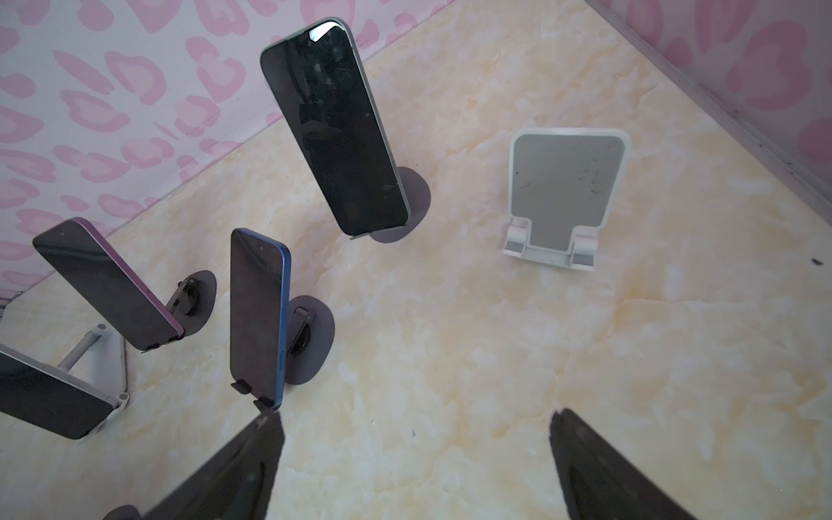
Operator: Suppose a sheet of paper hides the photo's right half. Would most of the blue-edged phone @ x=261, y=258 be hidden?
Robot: no
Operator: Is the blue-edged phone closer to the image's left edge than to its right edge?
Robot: yes
